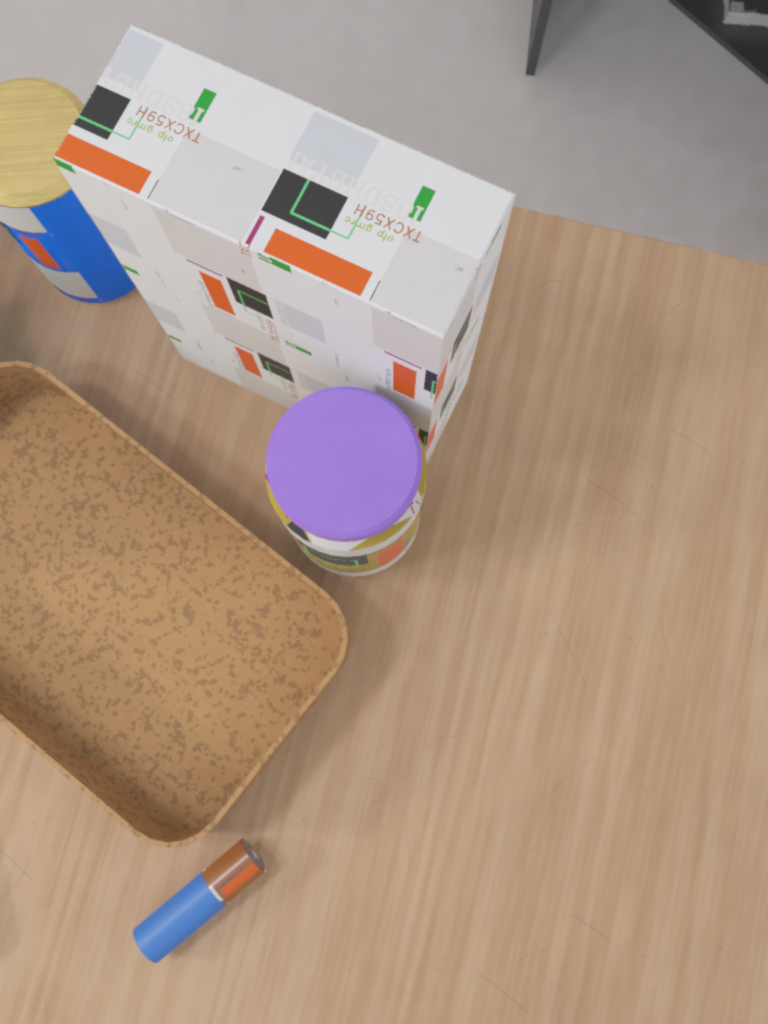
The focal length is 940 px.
**Question:** Tell me how far into the scene the spot at pixel (718,663) sits, measured from the camera. Answer in a sentence.
**Answer:** In camera coordinates, the spot at pixel (718,663) has a depth of 51.0 centimetres.

**Question:** the depth at the tray at (143,621)? Answer in a sentence.
**Answer:** The photo places the tray at (143,621) at a depth of 51.1 centimetres.

**Question:** If I'm looking through this camera, how far away is the spot at pixel (71,217)? Answer in a sentence.
**Answer:** The camera's distance to the spot at pixel (71,217) comes out to 45.2 centimetres.

**Question:** Depth to the jar at (347,479), please. Answer in a sentence.
**Answer:** From the look of it, the jar at (347,479) is 39.4 centimetres from the camera.

**Question:** Where along the depth axis is the box at (286,233), counting from the camera? Answer in a sentence.
**Answer:** The box at (286,233) is at a depth of 32.5 centimetres.

**Question:** how far away is the box at (286,233) from the tray at (143,621)
Answer in a sentence.
**Answer:** The direct distance between the tray at (143,621) and the box at (286,233) works out to 26.2 centimetres.

